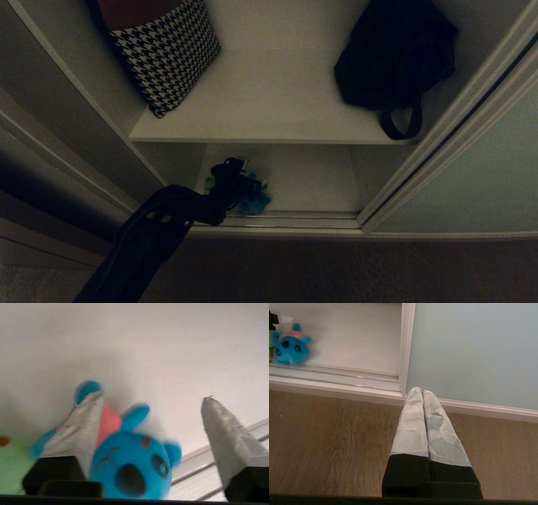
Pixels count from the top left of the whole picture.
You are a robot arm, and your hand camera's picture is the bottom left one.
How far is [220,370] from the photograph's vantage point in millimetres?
407

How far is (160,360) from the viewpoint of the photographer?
387mm

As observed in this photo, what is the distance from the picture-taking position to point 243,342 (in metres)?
0.448

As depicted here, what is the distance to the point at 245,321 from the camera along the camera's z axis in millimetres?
472

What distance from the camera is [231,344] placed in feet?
1.441

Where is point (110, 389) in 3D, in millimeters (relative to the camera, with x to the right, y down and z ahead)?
(-45, -27, 343)

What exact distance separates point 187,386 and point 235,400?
0.113 metres

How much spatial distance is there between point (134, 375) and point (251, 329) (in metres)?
0.348

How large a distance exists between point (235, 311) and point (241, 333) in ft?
0.226

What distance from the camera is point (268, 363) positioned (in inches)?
17.29

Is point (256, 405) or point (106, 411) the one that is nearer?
point (106, 411)

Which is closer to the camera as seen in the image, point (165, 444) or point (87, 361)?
point (165, 444)

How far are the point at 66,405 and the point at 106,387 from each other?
0.078 m

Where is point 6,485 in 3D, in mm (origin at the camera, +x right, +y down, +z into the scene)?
(-141, 89, 198)

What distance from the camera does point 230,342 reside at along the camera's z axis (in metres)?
0.441

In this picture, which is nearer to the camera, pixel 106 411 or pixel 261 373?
pixel 106 411

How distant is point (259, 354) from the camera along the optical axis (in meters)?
0.443
